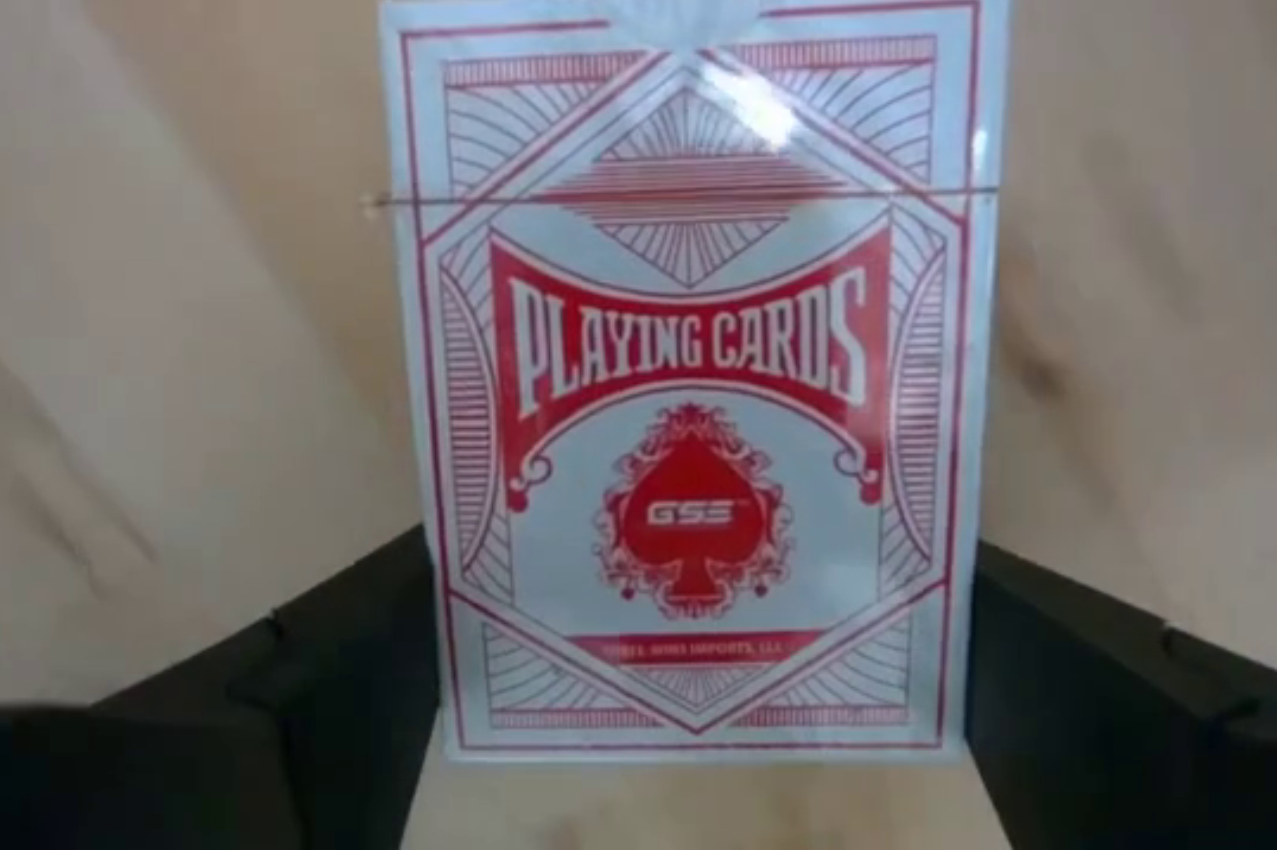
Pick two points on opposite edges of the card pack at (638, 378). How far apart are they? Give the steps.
Physical span ≈ 6.5 cm
Edge pixels: (411, 378), (986, 378)
Apparent span = 986 - 411 = 575 px
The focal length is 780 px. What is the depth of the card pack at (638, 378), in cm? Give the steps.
Distance = focal length × physical span / apparent span = 780 × 6.5 / 575 = 8.8 cm
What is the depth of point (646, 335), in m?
0.086
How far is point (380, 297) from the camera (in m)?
0.109
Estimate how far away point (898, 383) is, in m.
0.086
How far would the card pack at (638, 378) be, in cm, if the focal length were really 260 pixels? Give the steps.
Distance = focal length × physical span / apparent span = 260 × 6.5 / 575 = 2.9 cm
